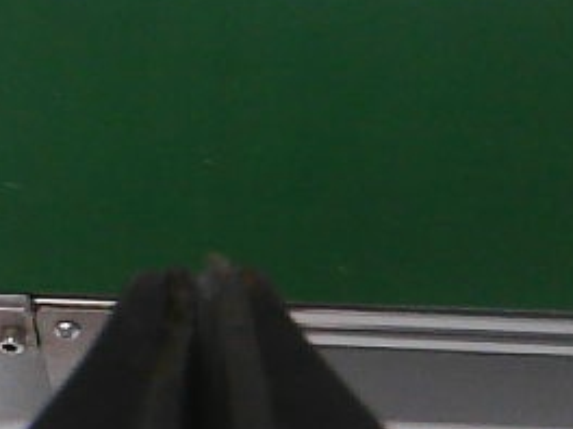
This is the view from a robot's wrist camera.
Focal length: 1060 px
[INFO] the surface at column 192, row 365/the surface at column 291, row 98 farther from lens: surface at column 291, row 98
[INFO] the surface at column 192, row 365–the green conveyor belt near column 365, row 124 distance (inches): 10.2
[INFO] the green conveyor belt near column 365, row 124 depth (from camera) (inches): 13.8
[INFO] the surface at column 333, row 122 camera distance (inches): 13.8
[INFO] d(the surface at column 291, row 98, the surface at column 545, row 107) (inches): 3.3
